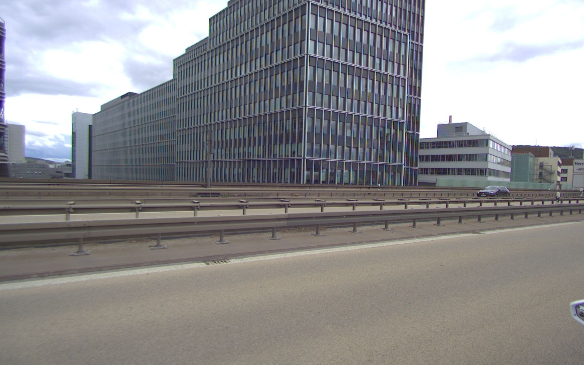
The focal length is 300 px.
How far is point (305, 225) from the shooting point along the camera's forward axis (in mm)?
8783

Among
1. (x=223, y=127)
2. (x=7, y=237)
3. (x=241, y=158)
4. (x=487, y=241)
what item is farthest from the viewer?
(x=223, y=127)

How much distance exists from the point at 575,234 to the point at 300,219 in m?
8.96

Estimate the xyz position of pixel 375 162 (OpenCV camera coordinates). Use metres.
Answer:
(15.88, -4.11, 58.52)

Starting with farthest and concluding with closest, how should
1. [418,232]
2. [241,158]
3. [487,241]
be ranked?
[241,158], [418,232], [487,241]

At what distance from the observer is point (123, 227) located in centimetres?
556

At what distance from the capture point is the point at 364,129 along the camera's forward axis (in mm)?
56722

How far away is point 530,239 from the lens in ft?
28.0

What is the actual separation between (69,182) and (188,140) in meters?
62.9

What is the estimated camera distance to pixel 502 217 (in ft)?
42.3

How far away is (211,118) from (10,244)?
68.2 m

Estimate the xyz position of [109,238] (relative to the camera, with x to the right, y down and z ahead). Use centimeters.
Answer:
(-390, 110, 633)

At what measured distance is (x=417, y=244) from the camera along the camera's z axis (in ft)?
24.6

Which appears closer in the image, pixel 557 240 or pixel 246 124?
pixel 557 240

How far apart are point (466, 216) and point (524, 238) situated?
405 cm

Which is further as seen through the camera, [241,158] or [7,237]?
[241,158]

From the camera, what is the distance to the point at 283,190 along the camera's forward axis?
82.8 feet

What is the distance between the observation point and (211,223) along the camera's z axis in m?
6.40

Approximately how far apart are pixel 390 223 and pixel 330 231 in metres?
2.75

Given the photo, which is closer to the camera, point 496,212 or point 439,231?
point 439,231

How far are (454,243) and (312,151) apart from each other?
4430 cm

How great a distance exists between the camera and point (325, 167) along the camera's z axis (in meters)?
53.5

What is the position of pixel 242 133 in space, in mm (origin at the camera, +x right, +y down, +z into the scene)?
(-10902, -10299, 62657)
